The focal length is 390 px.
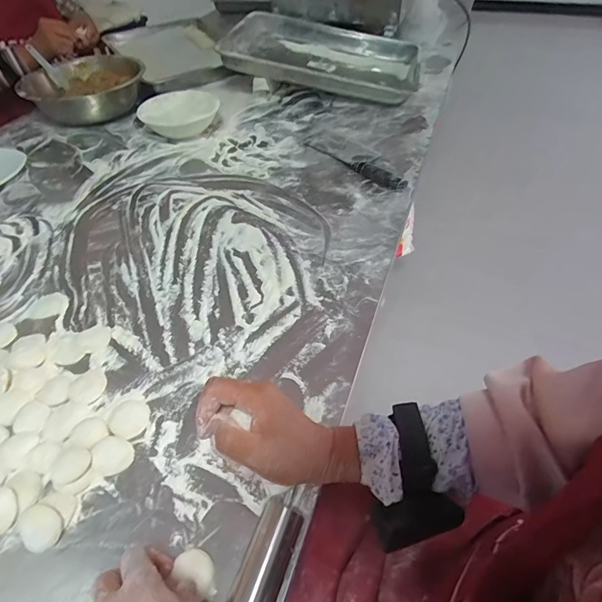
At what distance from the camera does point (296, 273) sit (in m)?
0.58

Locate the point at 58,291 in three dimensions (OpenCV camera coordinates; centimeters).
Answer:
(-36.0, -1.5, 58.2)

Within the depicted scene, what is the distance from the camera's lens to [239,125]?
930 mm

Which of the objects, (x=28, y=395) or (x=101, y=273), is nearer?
(x=28, y=395)

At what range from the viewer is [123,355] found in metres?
0.50

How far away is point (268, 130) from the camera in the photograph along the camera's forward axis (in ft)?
2.99

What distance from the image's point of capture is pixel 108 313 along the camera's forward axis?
1.799 ft

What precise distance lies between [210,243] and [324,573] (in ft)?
1.57

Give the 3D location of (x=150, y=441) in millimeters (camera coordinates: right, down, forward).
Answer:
(-161, 151, 422)

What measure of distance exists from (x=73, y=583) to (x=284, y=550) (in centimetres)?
18.8

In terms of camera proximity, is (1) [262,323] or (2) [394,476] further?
(1) [262,323]

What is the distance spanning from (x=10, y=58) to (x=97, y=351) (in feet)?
3.36

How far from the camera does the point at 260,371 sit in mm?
472

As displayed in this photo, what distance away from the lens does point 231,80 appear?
1071 millimetres

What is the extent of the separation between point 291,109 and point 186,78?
297 millimetres

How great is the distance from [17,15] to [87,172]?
27.06 inches

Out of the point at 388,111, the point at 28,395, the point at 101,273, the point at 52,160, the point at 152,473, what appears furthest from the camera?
the point at 388,111

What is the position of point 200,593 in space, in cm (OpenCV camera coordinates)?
(-8.3, 24.3, 32.6)

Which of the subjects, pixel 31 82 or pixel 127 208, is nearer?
pixel 127 208

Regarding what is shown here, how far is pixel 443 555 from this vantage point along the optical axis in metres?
0.35

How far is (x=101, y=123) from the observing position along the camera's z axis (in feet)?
3.15

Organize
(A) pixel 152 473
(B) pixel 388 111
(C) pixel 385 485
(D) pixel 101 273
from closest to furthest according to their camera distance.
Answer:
(C) pixel 385 485
(A) pixel 152 473
(D) pixel 101 273
(B) pixel 388 111

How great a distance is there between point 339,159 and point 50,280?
56.3cm
